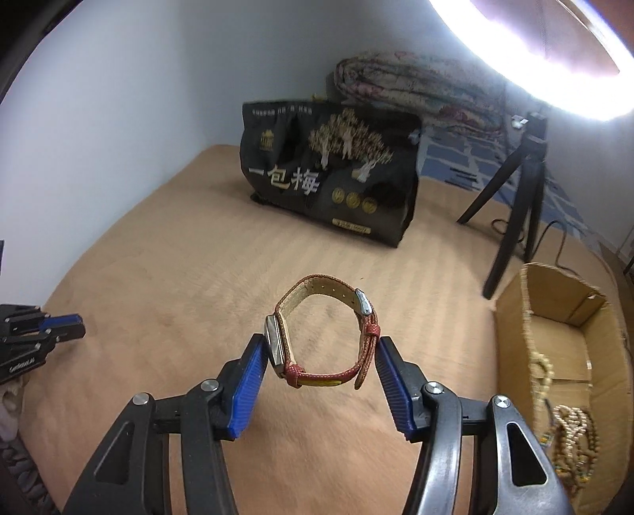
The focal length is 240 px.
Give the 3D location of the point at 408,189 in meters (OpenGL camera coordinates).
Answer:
(0.088, 0.084, -0.218)

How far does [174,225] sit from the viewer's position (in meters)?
0.32

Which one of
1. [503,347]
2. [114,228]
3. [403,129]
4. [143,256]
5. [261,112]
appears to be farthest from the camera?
[114,228]

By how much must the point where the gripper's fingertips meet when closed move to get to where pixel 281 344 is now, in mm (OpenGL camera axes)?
(-18, 4, 20)

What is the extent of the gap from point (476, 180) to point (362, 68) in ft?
2.21

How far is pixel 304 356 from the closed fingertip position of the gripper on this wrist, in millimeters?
66

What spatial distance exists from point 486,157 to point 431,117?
31.4 cm

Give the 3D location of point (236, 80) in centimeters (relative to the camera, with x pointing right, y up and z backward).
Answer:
(-21.6, 51.1, -46.0)

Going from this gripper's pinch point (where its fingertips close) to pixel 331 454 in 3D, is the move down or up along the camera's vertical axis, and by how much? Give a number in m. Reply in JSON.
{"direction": "down", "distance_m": 0.086}

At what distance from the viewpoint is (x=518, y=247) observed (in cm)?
26.8

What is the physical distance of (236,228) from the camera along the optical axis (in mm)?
303

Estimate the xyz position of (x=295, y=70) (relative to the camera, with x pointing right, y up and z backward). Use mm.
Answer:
(-80, 704, -616)

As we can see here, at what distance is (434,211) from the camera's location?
0.32 meters

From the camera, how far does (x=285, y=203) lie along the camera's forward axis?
313 millimetres

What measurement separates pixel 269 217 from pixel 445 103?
87.0 centimetres

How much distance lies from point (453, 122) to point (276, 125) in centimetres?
84.0

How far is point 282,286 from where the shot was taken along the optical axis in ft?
0.78

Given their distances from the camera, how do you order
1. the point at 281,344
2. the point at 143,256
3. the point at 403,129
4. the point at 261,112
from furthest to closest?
1. the point at 143,256
2. the point at 261,112
3. the point at 403,129
4. the point at 281,344

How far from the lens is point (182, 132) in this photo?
417 mm

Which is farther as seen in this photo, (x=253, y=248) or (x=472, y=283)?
(x=253, y=248)

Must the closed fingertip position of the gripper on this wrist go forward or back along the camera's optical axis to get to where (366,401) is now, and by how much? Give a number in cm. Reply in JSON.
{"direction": "forward", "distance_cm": 3.1}

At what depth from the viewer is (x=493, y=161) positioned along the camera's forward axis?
0.54 metres

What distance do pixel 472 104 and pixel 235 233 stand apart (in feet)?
3.12

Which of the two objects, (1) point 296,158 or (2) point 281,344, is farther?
(1) point 296,158

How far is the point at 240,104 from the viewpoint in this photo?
20.39 inches

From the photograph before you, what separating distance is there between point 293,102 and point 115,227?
385 mm

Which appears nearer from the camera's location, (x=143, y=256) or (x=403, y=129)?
(x=403, y=129)
